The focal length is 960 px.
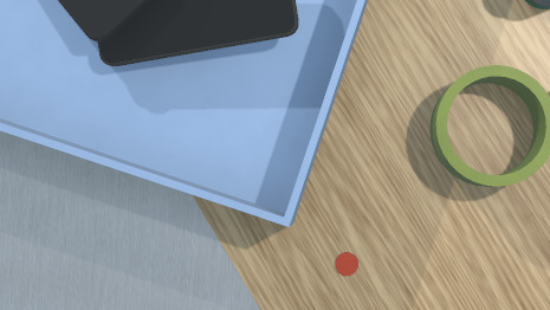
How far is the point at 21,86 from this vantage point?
795 mm

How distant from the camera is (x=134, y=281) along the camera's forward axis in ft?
2.58

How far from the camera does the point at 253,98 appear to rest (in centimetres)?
78.3

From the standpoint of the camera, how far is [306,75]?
781mm

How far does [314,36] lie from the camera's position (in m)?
0.78

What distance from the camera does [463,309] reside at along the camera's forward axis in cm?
77.0

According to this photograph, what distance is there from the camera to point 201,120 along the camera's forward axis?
78.5cm

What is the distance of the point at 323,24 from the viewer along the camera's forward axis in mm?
782
